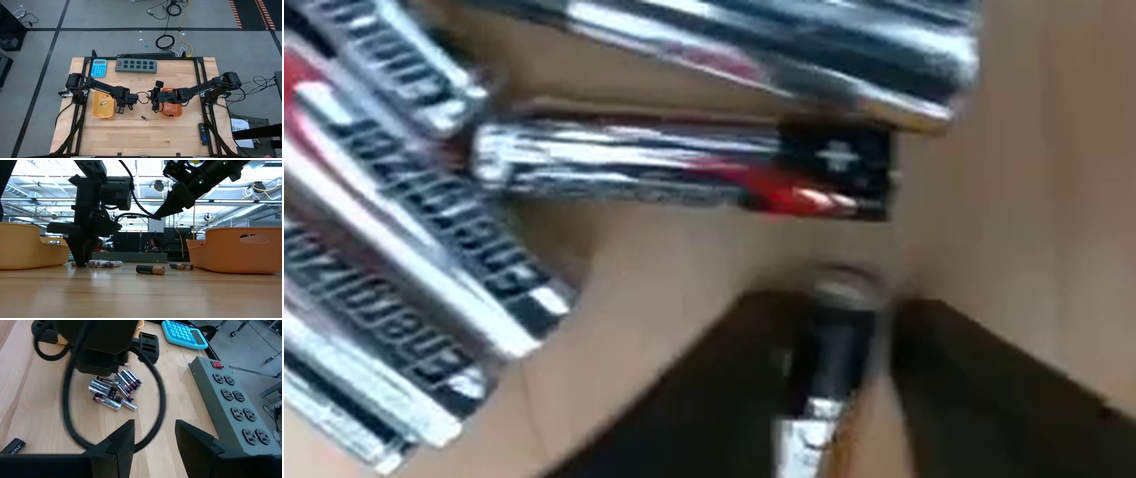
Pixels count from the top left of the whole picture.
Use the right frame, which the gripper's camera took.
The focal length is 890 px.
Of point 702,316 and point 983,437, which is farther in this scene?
point 702,316

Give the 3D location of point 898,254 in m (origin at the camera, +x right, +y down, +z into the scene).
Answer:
(0.020, 0.002, 0.094)

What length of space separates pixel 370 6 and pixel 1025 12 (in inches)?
2.39

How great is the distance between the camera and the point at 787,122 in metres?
0.09

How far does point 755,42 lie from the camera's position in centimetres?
7.4

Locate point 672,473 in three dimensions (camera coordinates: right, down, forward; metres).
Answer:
(-0.002, 0.016, 0.064)

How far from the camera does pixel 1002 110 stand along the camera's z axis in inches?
3.35

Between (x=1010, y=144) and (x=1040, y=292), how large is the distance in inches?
0.71

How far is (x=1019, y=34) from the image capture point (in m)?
0.08

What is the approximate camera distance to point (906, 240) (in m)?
0.09

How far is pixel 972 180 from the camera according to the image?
0.09m

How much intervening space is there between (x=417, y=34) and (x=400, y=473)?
6.3 cm

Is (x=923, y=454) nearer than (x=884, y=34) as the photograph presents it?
No

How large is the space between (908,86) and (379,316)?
60mm

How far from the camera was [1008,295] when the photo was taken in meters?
0.10

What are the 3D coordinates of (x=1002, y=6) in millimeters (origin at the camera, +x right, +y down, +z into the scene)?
(27, -22, 80)

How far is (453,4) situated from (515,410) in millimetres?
51

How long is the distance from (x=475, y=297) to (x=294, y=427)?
0.04 metres

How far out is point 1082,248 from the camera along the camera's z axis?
9.1cm

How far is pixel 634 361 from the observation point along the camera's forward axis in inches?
4.19

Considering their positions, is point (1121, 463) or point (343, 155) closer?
point (1121, 463)
